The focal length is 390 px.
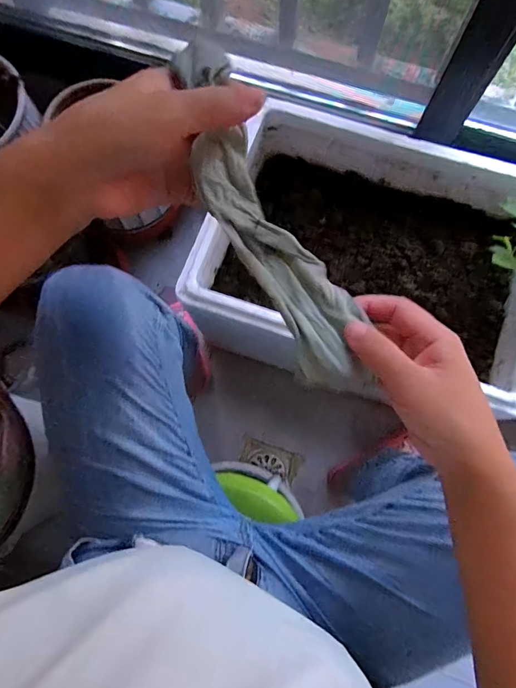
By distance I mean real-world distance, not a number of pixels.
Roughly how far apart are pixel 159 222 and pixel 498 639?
804 millimetres

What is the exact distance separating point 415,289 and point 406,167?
18.8 centimetres

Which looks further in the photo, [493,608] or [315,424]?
[315,424]

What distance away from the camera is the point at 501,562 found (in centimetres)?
24.0

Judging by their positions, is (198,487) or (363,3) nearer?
(198,487)

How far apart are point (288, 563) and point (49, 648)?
0.329m

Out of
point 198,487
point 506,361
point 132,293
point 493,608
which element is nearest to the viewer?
point 493,608

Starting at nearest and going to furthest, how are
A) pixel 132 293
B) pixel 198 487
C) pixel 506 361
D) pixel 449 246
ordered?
pixel 132 293
pixel 198 487
pixel 506 361
pixel 449 246

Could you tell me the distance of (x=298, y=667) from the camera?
0.648 ft

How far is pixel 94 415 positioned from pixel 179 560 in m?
0.207

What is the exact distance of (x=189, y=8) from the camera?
73.5 cm

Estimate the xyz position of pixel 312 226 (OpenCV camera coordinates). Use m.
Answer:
(0.089, -0.194, 0.644)

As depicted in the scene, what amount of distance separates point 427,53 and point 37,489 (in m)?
0.903

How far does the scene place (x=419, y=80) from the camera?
27.49 inches

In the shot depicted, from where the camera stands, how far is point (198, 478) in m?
0.475

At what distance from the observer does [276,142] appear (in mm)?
641

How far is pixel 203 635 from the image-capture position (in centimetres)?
19.2

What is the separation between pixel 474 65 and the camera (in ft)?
1.703

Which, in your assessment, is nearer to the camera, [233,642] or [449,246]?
[233,642]

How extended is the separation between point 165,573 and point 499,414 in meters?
0.453

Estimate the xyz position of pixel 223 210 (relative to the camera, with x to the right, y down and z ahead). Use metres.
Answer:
(-0.020, -0.079, 0.232)

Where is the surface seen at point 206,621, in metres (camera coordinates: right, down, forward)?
(-0.026, 0.141, 0.199)

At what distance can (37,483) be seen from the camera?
0.501m
